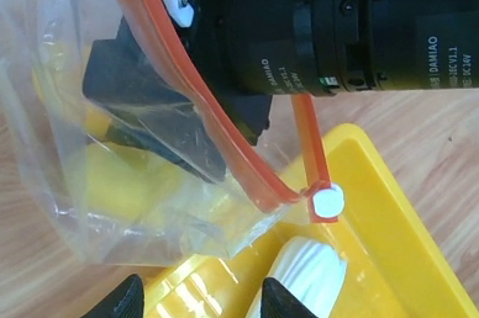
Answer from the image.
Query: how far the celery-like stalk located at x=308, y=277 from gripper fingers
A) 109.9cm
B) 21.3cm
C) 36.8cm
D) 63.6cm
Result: B)
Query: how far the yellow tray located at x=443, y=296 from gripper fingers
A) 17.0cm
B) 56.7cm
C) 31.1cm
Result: C)
